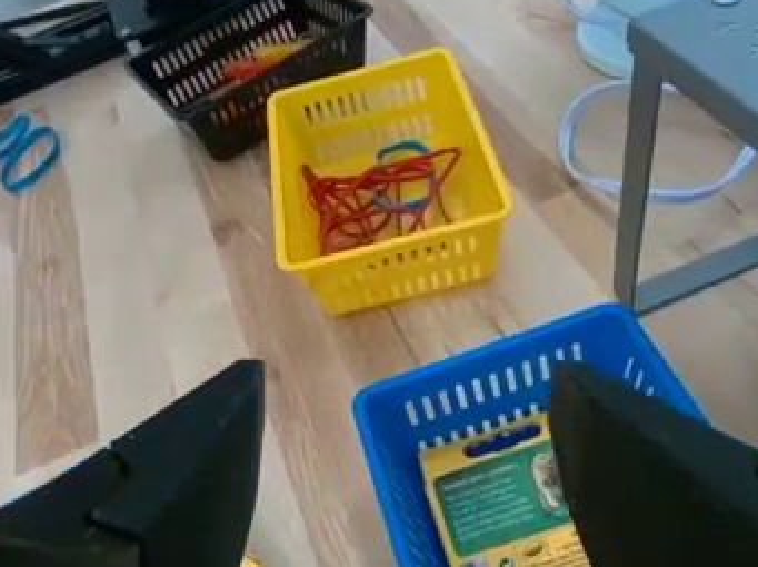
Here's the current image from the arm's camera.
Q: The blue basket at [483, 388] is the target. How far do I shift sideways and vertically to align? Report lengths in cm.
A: 4.8 centimeters to the right; 9.3 centimeters down
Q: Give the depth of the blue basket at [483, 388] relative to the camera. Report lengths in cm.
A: 29.0 centimeters
